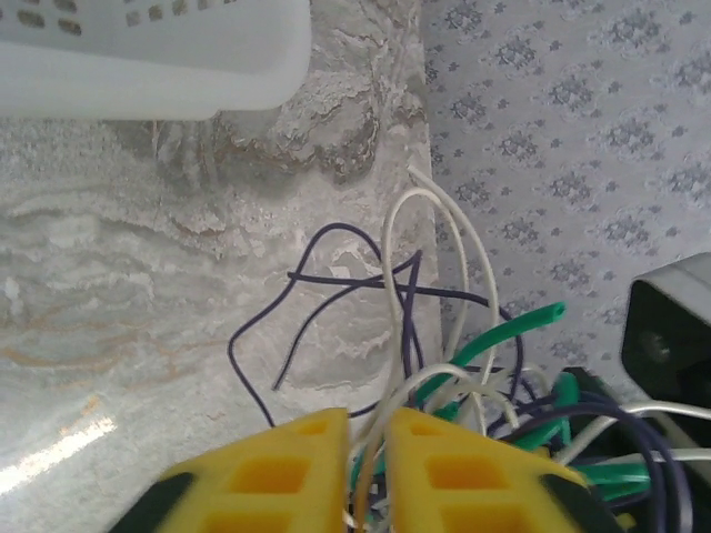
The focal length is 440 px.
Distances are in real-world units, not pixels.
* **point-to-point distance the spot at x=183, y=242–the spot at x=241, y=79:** 132 mm
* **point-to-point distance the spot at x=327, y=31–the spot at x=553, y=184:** 357 mm
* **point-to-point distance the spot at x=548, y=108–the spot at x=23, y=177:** 551 mm
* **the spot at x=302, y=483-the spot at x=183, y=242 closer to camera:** the spot at x=302, y=483
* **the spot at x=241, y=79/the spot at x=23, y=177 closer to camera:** the spot at x=241, y=79
